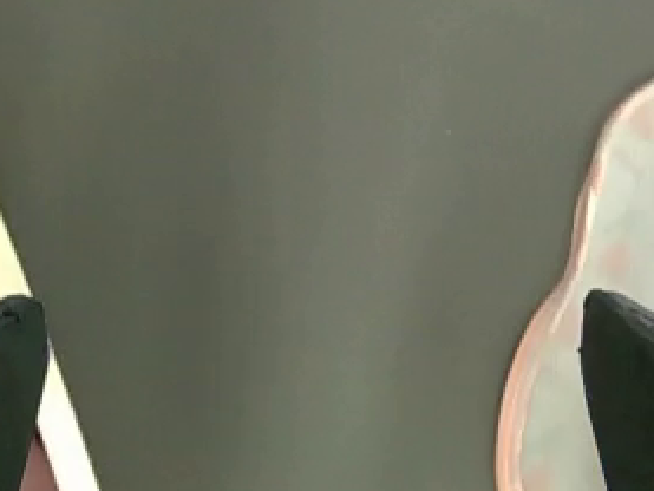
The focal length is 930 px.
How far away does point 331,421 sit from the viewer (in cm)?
45.1

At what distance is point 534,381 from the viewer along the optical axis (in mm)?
472

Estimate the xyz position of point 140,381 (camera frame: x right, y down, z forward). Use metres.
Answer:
(-0.088, 0.063, 0.436)

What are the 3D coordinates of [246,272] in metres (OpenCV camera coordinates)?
(-0.040, 0.013, 0.453)

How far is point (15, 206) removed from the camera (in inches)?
17.20

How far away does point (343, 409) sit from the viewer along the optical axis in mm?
452

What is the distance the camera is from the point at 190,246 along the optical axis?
1.476ft

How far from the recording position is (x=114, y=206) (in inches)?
17.55

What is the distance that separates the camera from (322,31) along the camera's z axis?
0.48 m

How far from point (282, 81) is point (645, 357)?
0.37 metres

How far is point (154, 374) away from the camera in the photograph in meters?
0.44

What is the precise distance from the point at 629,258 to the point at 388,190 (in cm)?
13.5

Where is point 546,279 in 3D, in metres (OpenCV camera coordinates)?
(0.114, 0.017, 0.483)

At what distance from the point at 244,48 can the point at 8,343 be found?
35.8 cm

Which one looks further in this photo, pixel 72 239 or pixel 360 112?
pixel 360 112

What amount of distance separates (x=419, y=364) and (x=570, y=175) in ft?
0.43

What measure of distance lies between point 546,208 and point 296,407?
0.550 ft

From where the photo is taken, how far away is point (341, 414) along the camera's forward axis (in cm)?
45.2

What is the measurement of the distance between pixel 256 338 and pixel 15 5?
20.5cm

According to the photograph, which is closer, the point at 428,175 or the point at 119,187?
the point at 119,187

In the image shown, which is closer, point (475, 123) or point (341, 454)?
point (341, 454)
